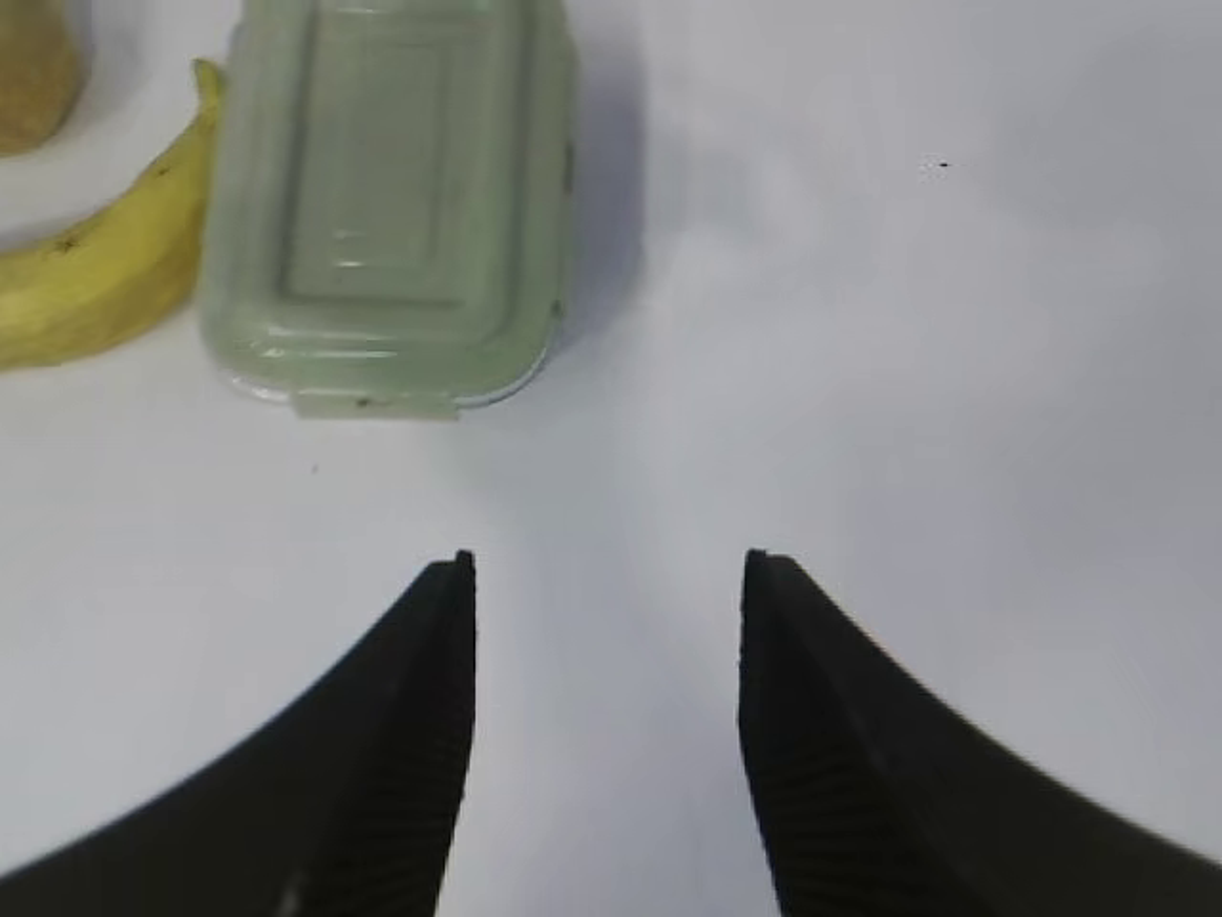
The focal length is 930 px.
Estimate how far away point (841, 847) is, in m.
0.081
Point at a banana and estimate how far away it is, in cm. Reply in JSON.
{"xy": [105, 258], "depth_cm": 29.1}
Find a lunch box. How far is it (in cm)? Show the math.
Position in the image: (390, 201)
Edge pixels: (209, 209), (568, 209)
Span in pixels = 568 - 209 = 359 px
Real span: about 10.1 cm
Depth = focal length * real span / span in pixels = 930 * 10.1 / 359 = 26.2 cm
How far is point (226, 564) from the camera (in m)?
0.311
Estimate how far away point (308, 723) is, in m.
0.081
